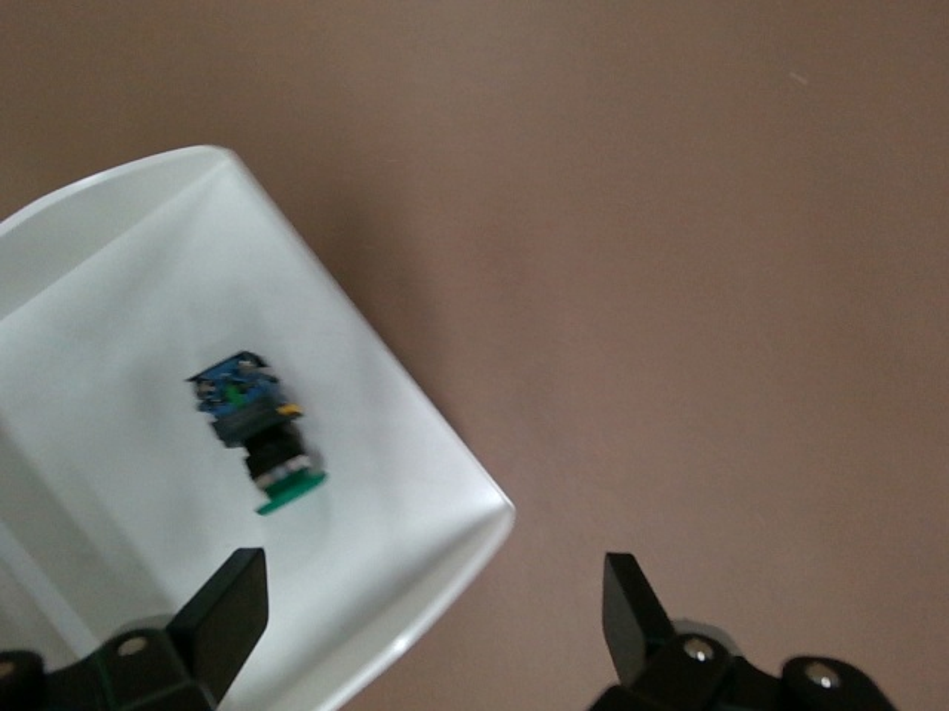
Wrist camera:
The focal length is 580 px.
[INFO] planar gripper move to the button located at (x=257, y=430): Left by 11.2 cm; up by 0.1 cm.
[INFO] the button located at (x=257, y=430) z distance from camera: 32.1 cm.
